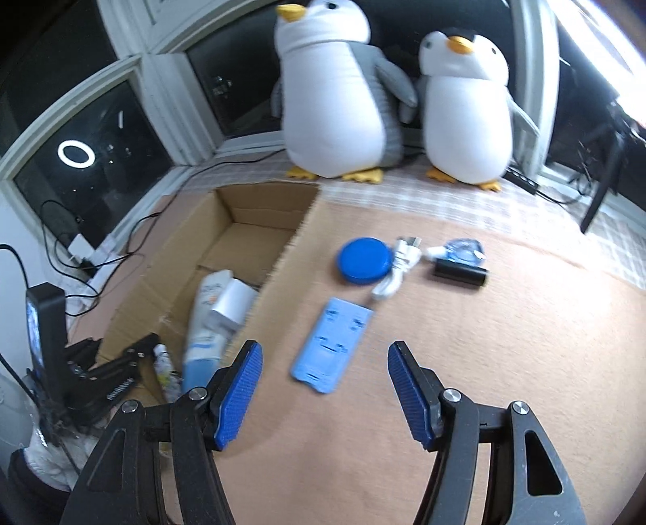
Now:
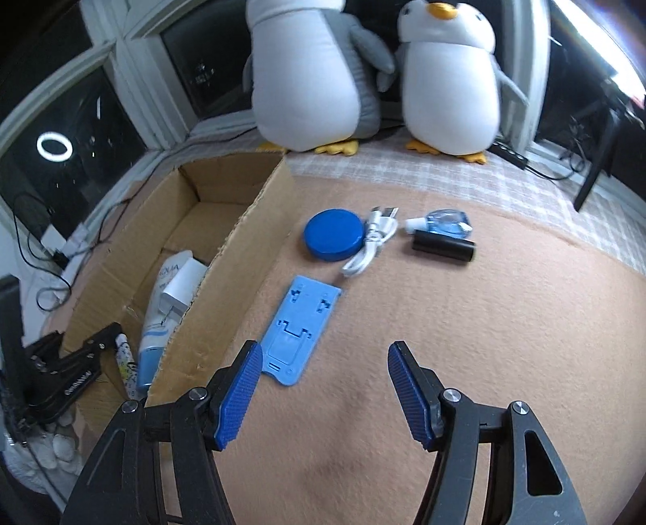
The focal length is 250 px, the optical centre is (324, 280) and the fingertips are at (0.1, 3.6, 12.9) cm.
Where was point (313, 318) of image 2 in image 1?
[347, 335]
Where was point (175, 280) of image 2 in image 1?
[223, 298]
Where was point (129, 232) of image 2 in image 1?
[168, 249]
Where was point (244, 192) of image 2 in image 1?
[279, 217]
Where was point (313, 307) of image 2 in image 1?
[346, 325]
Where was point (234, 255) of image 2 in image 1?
[282, 280]
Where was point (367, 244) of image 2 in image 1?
[393, 270]
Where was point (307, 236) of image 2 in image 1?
[341, 262]
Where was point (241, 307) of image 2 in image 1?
[283, 324]
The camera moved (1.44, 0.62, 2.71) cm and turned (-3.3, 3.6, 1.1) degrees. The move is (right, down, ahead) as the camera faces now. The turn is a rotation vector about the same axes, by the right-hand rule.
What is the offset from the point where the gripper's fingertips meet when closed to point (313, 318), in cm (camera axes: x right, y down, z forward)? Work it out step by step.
Match in image 1: (347, 335)
Lens distortion: small
With the camera's turn undone = (347, 335) rotated by (3.3, -3.6, -1.1) degrees = (332, 320)
Shift in x = 332 − 313 = 19 px
Pixels from centre = 332 − 324 = 8 px
Depth = (focal length × move right − pixels from centre × move ahead) / shift = (250 × 1.44 − 8 × 2.71) / 19 = (360 − 21.68) / 19 = 338.32 / 19 = 17.8 cm
Right of the camera = (x − centre x) × depth / focal length = (313 − 324) × 17.8 / 250 = -0.8 cm
Down from the camera = (y − centre y) × depth / focal length = (318 − 280) × 17.8 / 250 = 2.7 cm
Offset = (right, down, depth) − fingertips = (-0.8, 2.7, 17.8) − (0.1, 3.6, 12.9) = (-0.9, -0.9, 4.9) cm
Is that point where the fingertips would close? no
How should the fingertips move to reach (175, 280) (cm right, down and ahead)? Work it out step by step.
Match in image 1: (223, 298)
Lens distortion: too large to triangulate
Estimated depth ≈ 15.9 cm
Right of the camera ≈ -10.8 cm
Down from the camera ≈ 0.0 cm
Offset = (right, down, depth) − fingertips = (-10.8, 0.0, 15.9) − (0.1, 3.6, 12.9) = (-10.9, -3.6, 3.0) cm
Is that point where the fingertips would close? no
